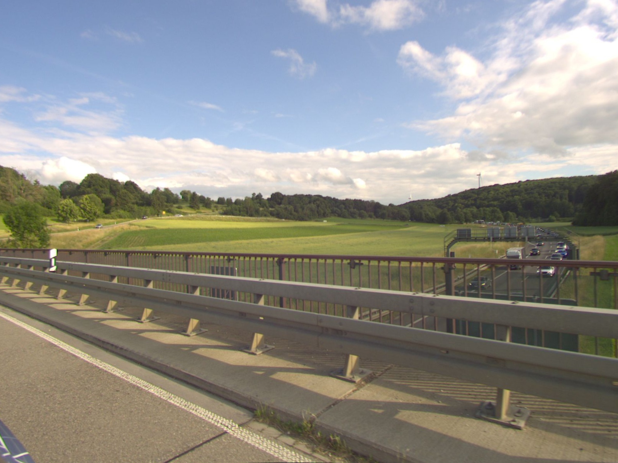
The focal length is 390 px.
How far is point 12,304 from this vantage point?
8.31 metres

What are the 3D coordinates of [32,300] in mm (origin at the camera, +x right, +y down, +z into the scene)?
(-6346, 1536, 8609)

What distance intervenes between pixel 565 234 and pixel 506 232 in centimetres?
609

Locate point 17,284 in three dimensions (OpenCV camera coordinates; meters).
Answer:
(-8.77, 1.55, 11.28)

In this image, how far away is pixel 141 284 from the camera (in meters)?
8.12

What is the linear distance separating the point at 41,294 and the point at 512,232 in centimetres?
4984

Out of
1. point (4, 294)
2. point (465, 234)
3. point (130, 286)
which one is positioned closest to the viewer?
point (130, 286)

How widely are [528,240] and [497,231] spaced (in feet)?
12.2

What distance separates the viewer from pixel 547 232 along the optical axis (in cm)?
4496

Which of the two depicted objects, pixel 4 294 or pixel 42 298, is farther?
pixel 4 294

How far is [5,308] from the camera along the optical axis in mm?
8284

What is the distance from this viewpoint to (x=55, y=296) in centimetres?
867

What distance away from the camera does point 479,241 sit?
162 ft

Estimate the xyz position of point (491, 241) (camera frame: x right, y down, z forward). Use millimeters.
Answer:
(22483, 1163, 48454)

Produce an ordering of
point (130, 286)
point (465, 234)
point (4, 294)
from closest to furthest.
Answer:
point (130, 286)
point (4, 294)
point (465, 234)

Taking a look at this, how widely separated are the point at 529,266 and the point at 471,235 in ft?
167

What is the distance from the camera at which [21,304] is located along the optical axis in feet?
26.6

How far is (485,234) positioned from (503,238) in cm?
225

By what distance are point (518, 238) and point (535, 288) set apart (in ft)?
161

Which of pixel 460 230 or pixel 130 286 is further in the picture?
pixel 460 230

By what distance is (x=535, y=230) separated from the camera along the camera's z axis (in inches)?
1825

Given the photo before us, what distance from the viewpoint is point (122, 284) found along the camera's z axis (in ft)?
28.6
